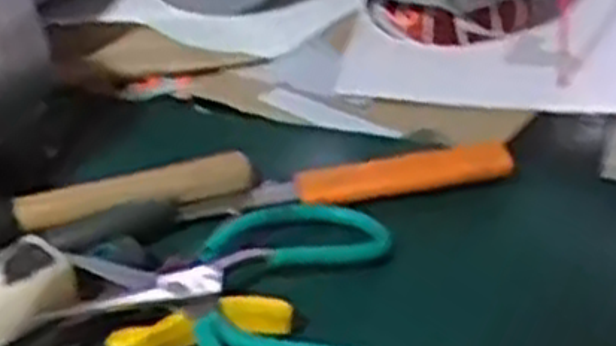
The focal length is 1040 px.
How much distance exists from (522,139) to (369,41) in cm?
14.8

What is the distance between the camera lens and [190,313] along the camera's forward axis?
484mm

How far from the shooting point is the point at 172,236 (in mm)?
561

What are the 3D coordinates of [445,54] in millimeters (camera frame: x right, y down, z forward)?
(95, -83, 726)

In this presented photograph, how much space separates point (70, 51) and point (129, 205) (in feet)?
0.653

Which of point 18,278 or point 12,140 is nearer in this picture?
point 18,278

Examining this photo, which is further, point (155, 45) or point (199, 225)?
point (155, 45)

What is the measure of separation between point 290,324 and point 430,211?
11.9 cm

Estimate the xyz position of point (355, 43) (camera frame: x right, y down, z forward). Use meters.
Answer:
(0.035, -0.094, 0.753)

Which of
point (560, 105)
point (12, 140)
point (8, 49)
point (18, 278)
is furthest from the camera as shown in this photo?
point (560, 105)

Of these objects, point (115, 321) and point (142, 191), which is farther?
point (142, 191)

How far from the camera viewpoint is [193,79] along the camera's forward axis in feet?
2.372

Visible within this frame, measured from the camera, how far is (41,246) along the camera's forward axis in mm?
473

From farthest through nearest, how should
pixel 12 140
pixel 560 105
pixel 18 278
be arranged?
pixel 560 105 > pixel 12 140 > pixel 18 278

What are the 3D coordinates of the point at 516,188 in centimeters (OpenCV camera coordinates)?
(11.7, 0.9, 58.8)

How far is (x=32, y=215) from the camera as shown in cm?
54.1

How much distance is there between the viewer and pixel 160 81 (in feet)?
2.361

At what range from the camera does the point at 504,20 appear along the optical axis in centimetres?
75.3

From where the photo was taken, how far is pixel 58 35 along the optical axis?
0.705 metres

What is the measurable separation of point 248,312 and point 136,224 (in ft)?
0.319

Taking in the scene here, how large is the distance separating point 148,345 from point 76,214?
0.374ft

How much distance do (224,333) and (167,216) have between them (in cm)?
11.0

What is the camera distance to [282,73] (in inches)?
28.89
